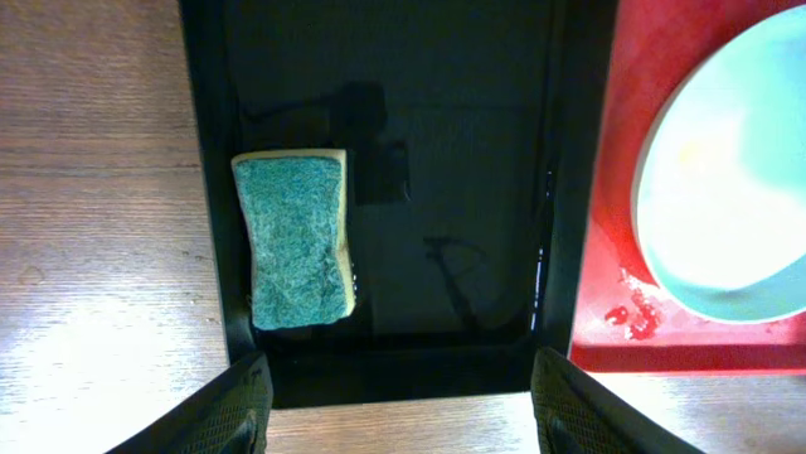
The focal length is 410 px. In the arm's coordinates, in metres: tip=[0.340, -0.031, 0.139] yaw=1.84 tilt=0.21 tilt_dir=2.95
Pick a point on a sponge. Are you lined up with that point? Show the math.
Sponge: pixel (296, 238)
Going straight down, the gripper lands at: (378, 217)
Gap right in the image ≈ -0.042 m
Gap up in the image ≈ -0.002 m
Image right, in the arm's axes = (cos(yaw), sin(yaw)) = (cos(1.84), sin(1.84)) = (-0.266, 0.964)
Image up, in the arm's axes = (-sin(yaw), cos(yaw)) = (-0.964, -0.266)
Move = gap right × image right + gap up × image up = -0.042 × (-0.266, 0.964) + (-0.002) × (-0.964, -0.266) = (0.013, -0.040) m
Target = tip + move = (0.340, -0.031) + (0.013, -0.040) = (0.353, -0.071) m
Length of the move = √(0.013² + (-0.040)²) = 0.042 m
Lined up (within 0.02 m)? 0.042 ≥ 0.02, so no
